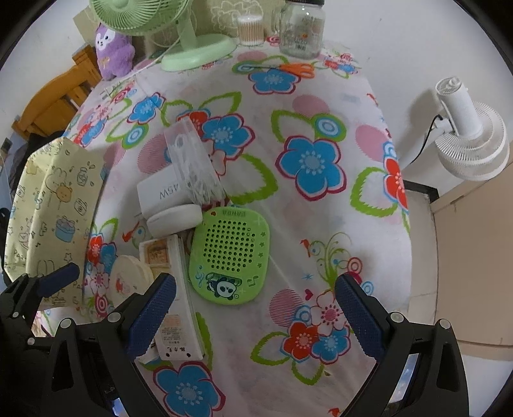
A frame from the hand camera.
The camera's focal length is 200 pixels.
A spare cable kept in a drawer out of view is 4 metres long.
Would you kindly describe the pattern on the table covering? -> It has a colourful floral pattern with red and blue flowers, green leaves and pink dots.
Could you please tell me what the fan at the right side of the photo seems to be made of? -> White plastic
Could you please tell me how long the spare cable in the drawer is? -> The spare cable is 4 metres long.
Looking at the green panda speaker @ <229, 256>, how wide is it? Round it. -> 0.07 m.
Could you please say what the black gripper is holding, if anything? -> Nothing that can be seen
